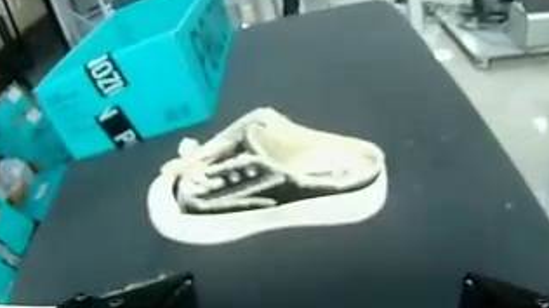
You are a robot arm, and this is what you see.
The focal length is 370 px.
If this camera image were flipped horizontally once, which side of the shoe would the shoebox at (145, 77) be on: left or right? Right
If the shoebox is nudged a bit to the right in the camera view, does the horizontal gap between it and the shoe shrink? Yes
